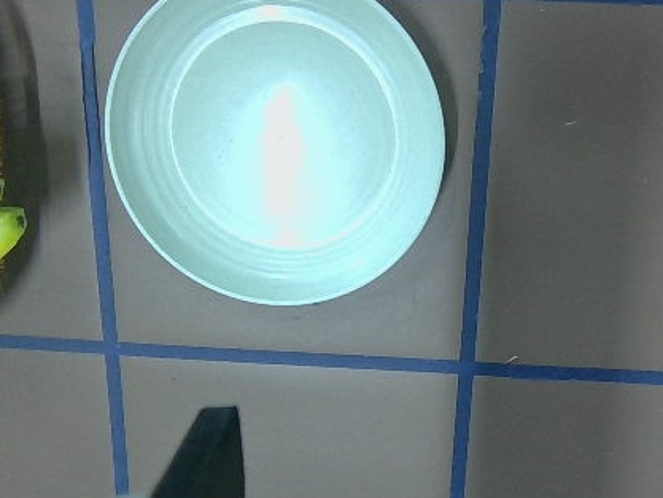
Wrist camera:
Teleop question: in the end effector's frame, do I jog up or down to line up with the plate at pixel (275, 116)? up
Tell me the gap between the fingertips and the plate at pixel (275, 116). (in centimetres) 31.6
